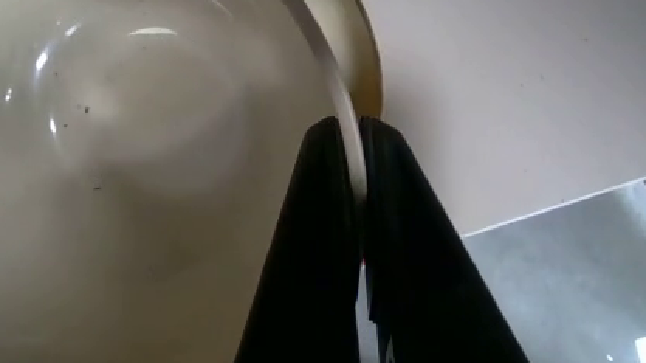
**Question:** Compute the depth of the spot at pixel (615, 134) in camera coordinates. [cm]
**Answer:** about 18.0 cm

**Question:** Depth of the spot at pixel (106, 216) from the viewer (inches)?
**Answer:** about 7.0 in

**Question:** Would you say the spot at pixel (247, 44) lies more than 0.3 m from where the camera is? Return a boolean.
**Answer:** false

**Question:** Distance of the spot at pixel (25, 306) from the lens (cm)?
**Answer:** about 16.4 cm

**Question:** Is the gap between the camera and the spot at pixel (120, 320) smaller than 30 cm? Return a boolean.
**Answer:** true

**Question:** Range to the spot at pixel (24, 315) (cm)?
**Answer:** about 16.2 cm

